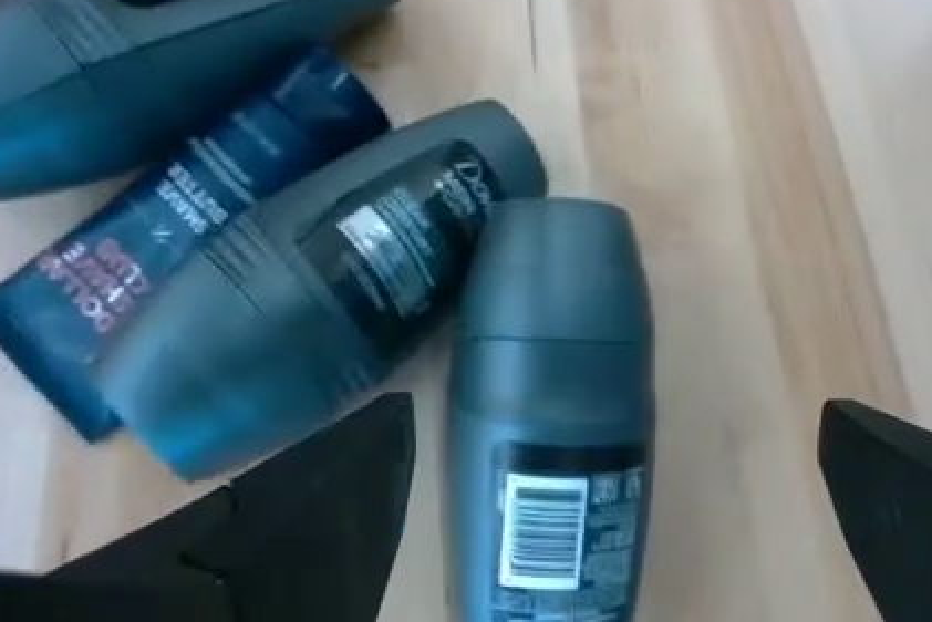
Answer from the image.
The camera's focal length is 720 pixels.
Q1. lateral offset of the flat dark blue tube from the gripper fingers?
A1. Estimate: 9.5 cm left.

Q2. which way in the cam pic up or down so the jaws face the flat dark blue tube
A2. Nudge it up.

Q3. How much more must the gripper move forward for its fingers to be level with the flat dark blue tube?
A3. Still 6.0 cm.

